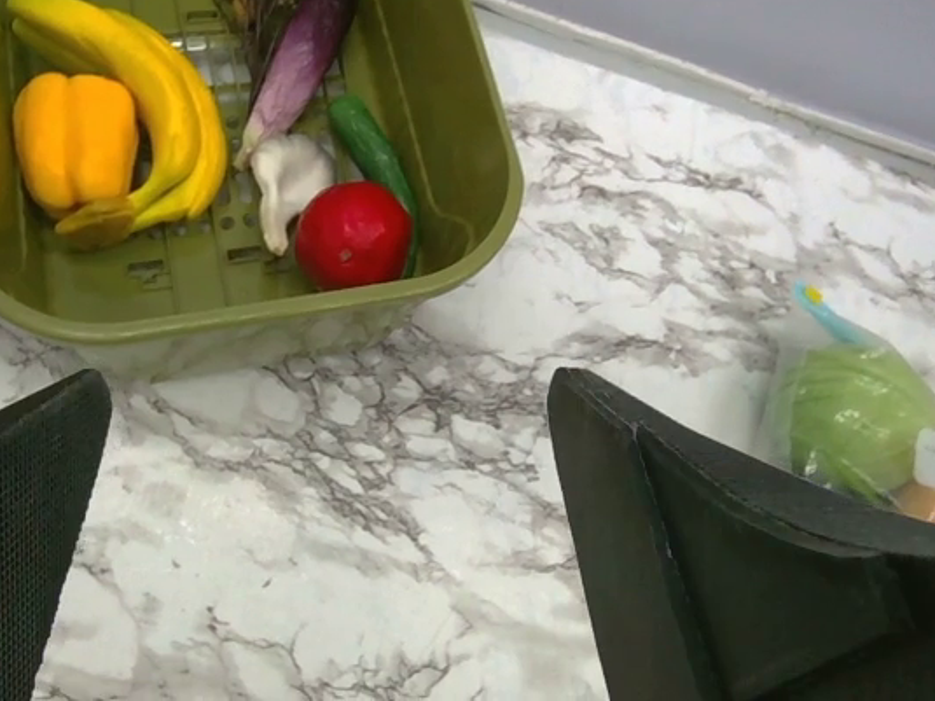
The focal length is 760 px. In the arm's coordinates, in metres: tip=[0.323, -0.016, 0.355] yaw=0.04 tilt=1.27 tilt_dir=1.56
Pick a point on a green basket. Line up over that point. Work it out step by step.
Green basket: at (469, 194)
Where the gripper would land: (256, 532)
Error right in the picture ≈ 0.107 m
Error up in the picture ≈ 0.177 m
Picture right, in the arm's axes = (cos(yaw), sin(yaw)) = (cos(0.04), sin(0.04)) = (0.999, 0.040)
Picture up, in the arm's axes = (-sin(yaw), cos(yaw)) = (-0.040, 0.999)
Move = error right * picture right + error up * picture up = 0.107 * (0.999, 0.040) + 0.177 * (-0.040, 0.999) = (0.100, 0.181) m
New position = tip + move = (0.323, -0.016) + (0.100, 0.181) = (0.423, 0.165) m
Length of the move = sqrt(0.100^2 + 0.181^2) = 0.207 m
Lined up before the move (within 0.02 m)? 0.207 >= 0.02, so no
